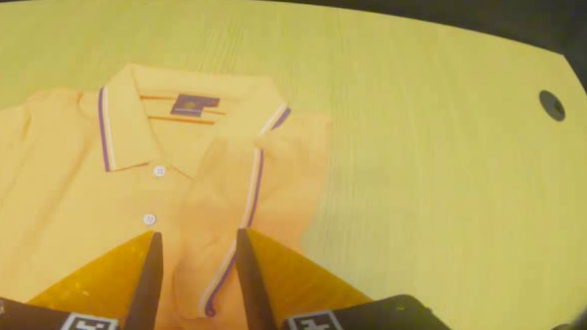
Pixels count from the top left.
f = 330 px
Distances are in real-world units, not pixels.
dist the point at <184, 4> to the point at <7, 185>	378 mm.
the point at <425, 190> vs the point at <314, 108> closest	The point at <425, 190>.
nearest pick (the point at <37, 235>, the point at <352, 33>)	The point at <37, 235>.
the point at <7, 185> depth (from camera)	198 mm.
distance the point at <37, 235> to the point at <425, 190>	311 mm.
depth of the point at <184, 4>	403 mm.
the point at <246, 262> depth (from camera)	133 mm.
